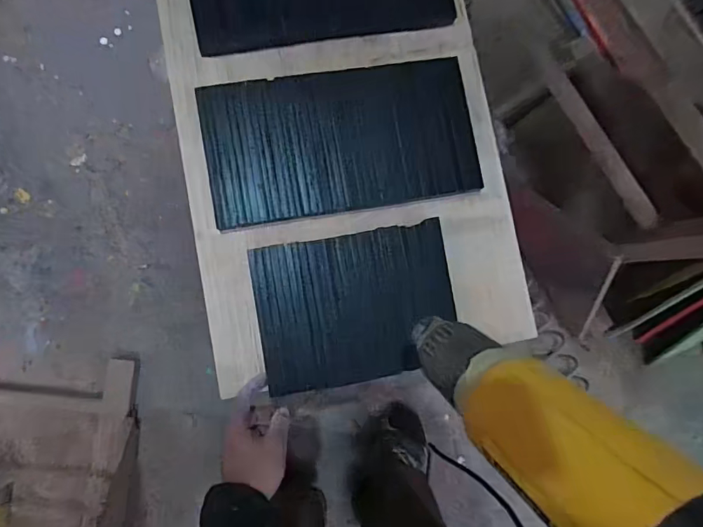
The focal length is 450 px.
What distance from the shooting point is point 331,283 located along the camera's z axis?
54.4 centimetres

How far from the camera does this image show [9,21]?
1.006 metres

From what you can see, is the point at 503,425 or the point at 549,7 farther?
the point at 549,7

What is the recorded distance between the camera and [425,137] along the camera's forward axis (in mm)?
572

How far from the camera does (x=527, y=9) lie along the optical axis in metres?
1.118

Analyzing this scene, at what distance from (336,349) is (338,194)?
0.188m

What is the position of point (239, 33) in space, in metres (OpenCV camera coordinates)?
(-0.145, -0.297, 0.570)

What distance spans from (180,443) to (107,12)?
40.66 inches

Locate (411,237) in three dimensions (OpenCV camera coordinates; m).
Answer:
(0.073, -0.032, 0.562)

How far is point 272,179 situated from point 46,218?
75.8cm

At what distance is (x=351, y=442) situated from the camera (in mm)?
1036

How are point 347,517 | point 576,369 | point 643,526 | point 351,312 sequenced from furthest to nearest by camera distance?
point 576,369, point 347,517, point 351,312, point 643,526

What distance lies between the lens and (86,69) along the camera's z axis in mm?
1024

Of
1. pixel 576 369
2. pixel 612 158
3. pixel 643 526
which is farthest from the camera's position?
pixel 576 369

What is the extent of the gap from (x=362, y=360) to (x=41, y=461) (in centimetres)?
85.9

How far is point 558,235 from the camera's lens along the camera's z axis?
1013 mm

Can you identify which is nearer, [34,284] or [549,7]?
[34,284]

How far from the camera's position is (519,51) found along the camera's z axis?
1153 millimetres

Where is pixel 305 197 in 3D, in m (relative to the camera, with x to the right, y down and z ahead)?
(-0.056, -0.081, 0.546)

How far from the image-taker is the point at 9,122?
995 mm

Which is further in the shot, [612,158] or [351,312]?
[612,158]

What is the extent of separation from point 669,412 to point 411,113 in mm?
1121

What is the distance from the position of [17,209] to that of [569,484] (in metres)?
1.180
